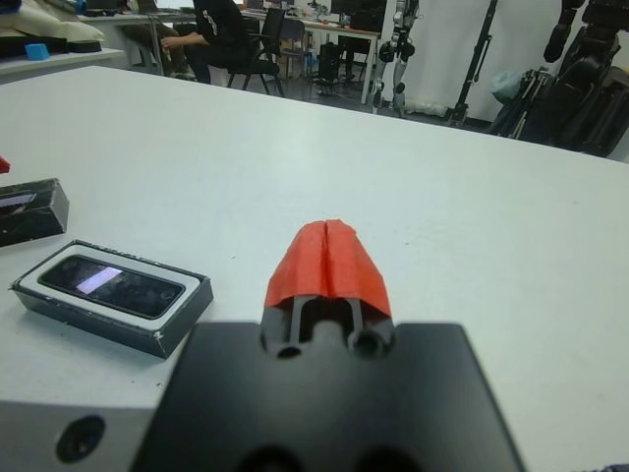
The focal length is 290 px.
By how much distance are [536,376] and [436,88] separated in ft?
10.172

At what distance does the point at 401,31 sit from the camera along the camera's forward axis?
7.177ft

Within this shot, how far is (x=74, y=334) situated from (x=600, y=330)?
343mm

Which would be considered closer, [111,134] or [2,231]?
[2,231]

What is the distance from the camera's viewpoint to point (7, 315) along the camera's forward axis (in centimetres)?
17.3

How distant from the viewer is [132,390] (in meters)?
0.147

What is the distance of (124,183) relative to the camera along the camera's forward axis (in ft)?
0.992

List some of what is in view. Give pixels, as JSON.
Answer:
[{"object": "seated person", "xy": [222, 39]}]

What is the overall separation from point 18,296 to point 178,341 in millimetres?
101

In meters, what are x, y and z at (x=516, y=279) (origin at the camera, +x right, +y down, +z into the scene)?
(0.157, 0.020, 0.238)

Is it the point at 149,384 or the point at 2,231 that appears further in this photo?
the point at 2,231

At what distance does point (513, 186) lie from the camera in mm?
380

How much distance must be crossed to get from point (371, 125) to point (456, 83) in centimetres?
266.9

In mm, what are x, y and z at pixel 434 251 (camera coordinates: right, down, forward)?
(97, -3, 258)

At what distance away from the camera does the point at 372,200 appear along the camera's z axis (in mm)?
319

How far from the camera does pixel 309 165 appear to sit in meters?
0.375

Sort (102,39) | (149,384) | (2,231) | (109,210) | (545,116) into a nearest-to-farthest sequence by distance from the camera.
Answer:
1. (149,384)
2. (2,231)
3. (109,210)
4. (102,39)
5. (545,116)

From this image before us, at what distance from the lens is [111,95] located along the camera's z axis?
54.6 centimetres
